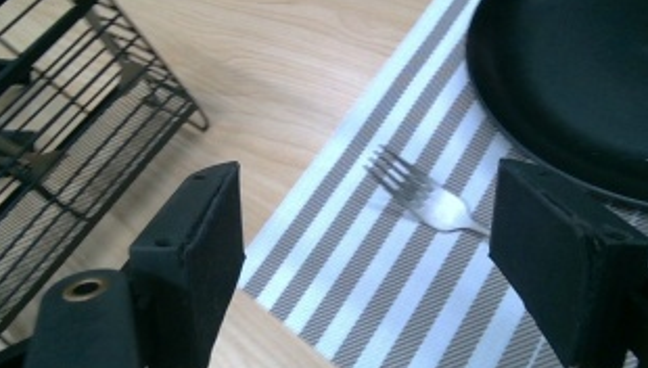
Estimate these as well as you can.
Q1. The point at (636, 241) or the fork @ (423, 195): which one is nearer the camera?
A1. the point at (636, 241)

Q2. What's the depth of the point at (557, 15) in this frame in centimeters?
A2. 28.0 centimetres

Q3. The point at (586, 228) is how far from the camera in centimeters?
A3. 7.2 centimetres

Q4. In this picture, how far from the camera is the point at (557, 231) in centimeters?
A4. 7.8 centimetres

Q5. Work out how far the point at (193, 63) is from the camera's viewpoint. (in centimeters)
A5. 38.0 centimetres

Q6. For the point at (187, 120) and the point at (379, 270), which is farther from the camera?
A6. the point at (187, 120)

